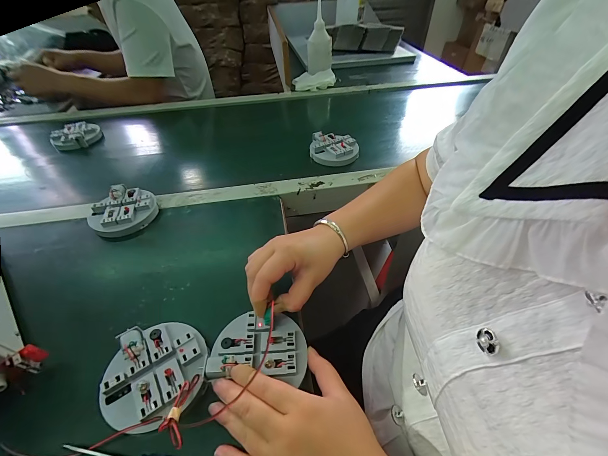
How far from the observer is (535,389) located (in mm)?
158

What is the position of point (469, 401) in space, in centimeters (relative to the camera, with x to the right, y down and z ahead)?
(10.9, 11.4, 18.1)

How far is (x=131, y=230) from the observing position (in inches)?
17.32

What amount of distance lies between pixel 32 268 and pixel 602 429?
23.92 inches

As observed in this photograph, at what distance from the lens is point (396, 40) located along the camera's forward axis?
1020 mm

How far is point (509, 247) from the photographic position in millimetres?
194

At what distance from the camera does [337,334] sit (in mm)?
530

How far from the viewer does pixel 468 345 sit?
19.4cm

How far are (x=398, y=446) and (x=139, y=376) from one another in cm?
28.7

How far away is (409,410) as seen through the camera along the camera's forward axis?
0.255m

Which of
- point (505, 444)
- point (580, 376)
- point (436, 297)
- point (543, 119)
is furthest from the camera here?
point (436, 297)

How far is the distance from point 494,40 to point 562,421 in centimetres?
268.6

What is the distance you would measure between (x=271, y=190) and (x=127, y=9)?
0.653 metres

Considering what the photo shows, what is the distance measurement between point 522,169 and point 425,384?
7.17 inches

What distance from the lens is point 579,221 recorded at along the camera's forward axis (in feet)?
0.517

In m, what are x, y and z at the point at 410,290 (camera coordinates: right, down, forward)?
(0.099, 0.058, 0.255)

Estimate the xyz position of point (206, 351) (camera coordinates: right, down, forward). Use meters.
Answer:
(-0.107, 0.135, 0.299)

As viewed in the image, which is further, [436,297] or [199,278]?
[199,278]

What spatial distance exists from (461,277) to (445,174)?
0.296 ft

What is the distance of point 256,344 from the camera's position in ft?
0.996

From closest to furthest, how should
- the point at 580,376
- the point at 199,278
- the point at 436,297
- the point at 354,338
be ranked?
the point at 580,376, the point at 436,297, the point at 199,278, the point at 354,338

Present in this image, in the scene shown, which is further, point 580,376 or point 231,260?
point 231,260

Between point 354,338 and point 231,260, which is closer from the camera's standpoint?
point 231,260
